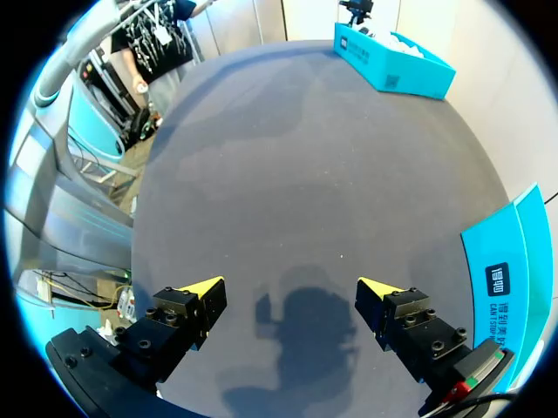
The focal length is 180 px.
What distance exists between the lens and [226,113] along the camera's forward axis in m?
0.38

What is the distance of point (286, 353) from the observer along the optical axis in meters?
0.20

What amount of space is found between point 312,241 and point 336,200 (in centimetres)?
7.4

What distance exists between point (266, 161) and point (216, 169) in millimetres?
96

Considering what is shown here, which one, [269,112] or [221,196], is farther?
[269,112]

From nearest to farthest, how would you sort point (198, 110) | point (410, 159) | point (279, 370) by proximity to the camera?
point (279, 370), point (410, 159), point (198, 110)

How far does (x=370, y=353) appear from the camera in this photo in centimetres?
18.9

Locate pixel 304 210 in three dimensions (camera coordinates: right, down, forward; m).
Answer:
(0.020, -0.006, 0.274)

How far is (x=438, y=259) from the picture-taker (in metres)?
0.22

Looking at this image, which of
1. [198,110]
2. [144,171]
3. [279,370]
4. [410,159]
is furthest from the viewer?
[198,110]

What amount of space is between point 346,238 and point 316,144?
0.18m

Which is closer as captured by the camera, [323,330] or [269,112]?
[323,330]

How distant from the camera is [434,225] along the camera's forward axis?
24.5 cm

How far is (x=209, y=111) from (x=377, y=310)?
20.53 inches

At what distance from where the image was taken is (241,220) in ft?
0.91

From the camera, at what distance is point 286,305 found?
228 millimetres

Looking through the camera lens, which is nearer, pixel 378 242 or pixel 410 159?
pixel 378 242

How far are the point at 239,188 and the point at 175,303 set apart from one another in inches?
9.88

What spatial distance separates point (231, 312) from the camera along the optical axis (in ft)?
0.75

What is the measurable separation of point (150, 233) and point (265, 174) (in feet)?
0.84

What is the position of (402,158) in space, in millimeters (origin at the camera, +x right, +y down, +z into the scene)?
(213, -108, 296)

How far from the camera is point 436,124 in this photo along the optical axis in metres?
0.33

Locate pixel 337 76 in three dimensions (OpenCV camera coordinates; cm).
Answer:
(13.5, -40.5, 41.4)
